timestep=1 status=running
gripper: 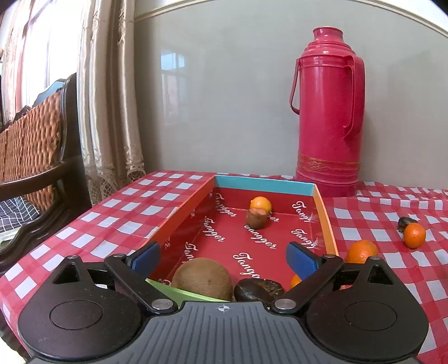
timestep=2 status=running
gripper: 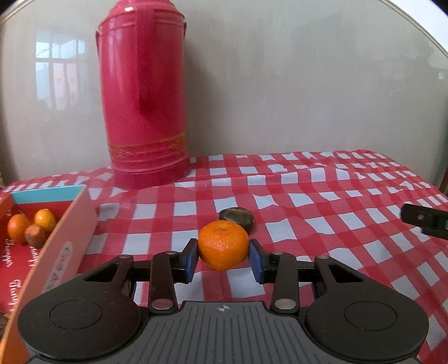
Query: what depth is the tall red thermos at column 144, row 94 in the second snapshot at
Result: 0.238 m
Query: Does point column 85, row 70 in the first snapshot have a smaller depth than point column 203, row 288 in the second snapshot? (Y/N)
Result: N
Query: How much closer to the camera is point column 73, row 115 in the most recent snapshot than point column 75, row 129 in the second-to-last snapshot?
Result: 0.202 m
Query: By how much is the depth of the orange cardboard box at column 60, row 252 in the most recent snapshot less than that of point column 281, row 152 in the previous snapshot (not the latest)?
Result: 0.389 m
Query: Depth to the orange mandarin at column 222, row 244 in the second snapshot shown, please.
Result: 0.132 m
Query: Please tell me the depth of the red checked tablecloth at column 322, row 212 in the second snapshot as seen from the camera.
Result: 0.266 m
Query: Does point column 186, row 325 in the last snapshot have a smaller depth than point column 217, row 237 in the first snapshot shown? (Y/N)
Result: Y
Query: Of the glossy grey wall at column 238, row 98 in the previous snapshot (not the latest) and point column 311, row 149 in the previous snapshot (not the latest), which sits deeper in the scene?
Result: the glossy grey wall at column 238, row 98 in the previous snapshot (not the latest)
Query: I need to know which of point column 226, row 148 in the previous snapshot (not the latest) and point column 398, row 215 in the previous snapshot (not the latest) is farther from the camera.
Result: point column 226, row 148 in the previous snapshot (not the latest)
